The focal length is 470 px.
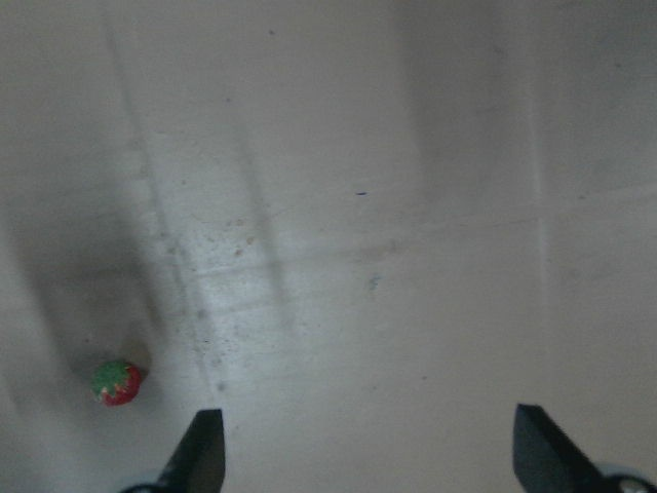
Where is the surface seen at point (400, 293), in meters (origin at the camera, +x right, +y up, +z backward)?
(0.045, -0.034, -0.327)

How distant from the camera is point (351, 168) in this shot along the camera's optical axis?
0.31 m

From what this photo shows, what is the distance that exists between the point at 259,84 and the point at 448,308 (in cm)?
19.4

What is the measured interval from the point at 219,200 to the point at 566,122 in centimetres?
22.6

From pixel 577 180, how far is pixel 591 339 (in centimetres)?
11.4

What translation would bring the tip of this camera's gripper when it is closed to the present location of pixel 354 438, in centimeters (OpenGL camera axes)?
(0.4, -8.7, -19.9)

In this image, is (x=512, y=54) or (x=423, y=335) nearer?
(x=512, y=54)

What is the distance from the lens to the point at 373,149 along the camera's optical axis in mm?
302

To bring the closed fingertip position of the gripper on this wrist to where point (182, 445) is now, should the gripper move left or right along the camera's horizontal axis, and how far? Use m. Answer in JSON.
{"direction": "left", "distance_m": 0.050}

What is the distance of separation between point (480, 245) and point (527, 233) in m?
0.03

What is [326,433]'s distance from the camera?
14.10 inches

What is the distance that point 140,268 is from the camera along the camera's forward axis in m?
0.33

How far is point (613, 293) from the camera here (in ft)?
1.05

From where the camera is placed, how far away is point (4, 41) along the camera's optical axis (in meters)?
0.29

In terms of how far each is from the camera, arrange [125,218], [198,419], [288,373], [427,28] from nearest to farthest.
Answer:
[198,419] → [427,28] → [125,218] → [288,373]

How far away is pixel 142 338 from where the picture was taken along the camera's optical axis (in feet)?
1.12

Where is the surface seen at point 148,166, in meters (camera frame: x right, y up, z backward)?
(-0.122, 0.050, -0.310)

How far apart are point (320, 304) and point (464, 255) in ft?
0.34

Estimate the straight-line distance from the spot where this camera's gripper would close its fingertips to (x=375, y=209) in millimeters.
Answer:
174

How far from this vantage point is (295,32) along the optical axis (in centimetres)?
28.5

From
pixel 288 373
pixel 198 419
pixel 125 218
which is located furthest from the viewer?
pixel 288 373

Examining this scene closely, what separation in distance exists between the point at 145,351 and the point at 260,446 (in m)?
0.11

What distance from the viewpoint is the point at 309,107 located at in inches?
11.68

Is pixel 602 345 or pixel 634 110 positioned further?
pixel 602 345

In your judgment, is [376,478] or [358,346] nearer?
[358,346]

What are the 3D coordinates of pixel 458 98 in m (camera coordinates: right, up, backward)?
(0.076, 0.089, -0.292)

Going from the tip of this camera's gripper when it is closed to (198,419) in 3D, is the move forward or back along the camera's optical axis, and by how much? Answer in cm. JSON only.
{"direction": "back", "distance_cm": 2.2}
